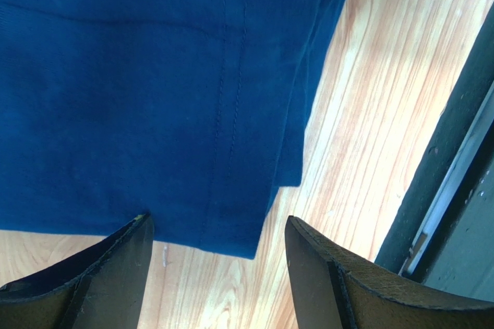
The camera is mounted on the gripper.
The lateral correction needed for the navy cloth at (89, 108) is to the left.
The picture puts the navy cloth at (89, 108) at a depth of 0.128 meters.
